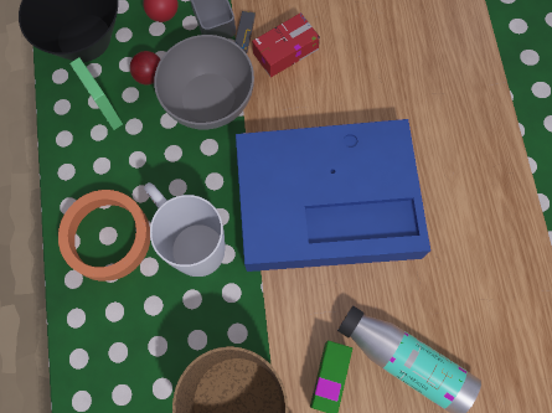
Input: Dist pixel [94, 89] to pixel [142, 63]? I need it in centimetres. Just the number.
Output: 7.9
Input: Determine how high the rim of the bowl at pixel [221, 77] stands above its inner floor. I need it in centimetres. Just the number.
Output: 4.7
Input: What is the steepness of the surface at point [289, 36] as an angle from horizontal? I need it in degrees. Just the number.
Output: 0
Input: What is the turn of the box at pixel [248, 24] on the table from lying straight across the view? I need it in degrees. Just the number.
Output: 80
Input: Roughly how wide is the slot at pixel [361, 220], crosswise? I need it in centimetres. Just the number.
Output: 4.0
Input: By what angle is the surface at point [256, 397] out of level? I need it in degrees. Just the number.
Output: 0
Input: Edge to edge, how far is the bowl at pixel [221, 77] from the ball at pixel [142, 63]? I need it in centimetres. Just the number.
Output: 0.9
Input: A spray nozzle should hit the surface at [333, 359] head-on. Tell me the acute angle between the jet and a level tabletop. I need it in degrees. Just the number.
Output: 90
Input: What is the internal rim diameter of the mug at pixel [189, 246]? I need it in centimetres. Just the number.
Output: 6.7
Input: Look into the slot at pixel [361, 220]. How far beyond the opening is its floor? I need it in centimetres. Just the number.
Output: 1.0
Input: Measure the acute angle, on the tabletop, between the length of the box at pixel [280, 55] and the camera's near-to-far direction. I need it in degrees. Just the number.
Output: 59
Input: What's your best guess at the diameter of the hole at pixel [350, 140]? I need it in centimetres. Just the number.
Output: 1.5
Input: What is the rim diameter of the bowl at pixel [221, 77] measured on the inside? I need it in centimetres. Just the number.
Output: 10.8
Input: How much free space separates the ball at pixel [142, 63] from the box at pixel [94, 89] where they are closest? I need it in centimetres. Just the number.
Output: 4.0
